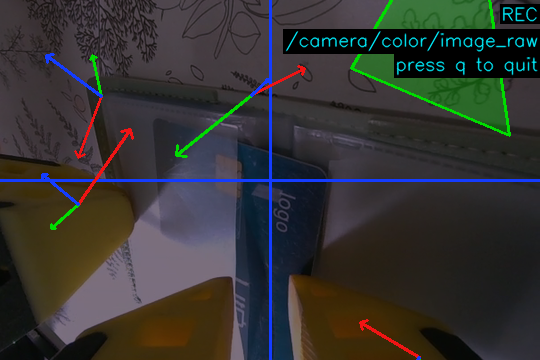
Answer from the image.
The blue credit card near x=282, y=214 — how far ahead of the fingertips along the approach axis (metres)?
0.007 m
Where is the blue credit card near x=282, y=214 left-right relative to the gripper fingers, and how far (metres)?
Right: 0.005 m
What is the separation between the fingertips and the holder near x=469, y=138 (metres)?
0.062 m
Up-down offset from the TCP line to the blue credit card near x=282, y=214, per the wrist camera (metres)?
Up: 0.020 m
